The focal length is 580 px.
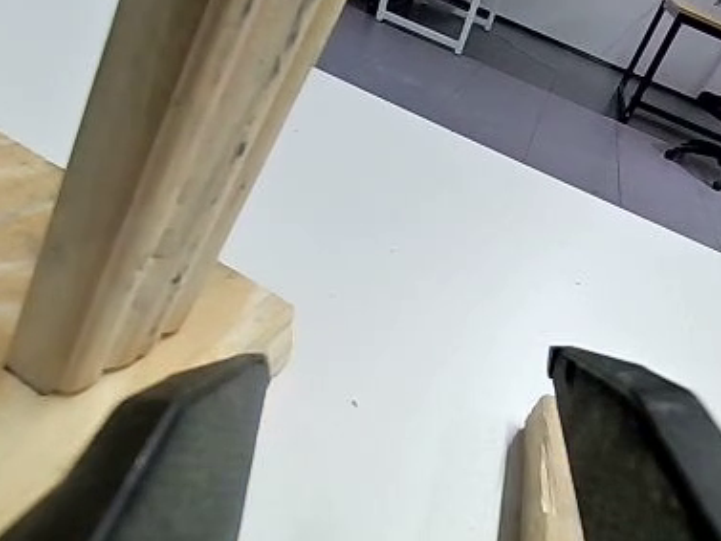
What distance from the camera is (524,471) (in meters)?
0.166

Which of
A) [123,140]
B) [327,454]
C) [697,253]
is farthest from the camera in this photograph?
[697,253]

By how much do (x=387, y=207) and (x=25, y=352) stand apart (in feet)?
0.583

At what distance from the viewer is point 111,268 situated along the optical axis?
0.113 m

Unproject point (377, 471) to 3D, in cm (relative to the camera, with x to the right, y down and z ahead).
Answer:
(0.5, 5.7, 16.1)

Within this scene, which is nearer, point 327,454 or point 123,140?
point 123,140

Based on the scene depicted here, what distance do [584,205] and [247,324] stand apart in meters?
0.252

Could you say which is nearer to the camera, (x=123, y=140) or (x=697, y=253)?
(x=123, y=140)

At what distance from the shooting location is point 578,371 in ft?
0.280

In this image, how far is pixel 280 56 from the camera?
0.335ft

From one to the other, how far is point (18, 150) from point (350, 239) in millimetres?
118

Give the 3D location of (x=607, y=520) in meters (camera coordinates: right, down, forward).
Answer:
(0.033, 0.034, 0.073)

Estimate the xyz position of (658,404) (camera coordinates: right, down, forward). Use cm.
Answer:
(3.6, 1.6, 6.5)

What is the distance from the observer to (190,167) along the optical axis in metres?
0.104

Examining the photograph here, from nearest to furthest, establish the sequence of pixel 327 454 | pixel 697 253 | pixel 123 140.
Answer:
pixel 123 140
pixel 327 454
pixel 697 253

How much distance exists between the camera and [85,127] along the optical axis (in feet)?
0.341

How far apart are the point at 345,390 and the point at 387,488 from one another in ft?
0.116

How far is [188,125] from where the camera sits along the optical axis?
98 millimetres

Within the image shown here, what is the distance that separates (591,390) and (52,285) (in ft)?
0.328

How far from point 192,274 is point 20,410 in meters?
0.043

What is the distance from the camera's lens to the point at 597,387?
78mm

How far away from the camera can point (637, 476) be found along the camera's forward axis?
6.5cm
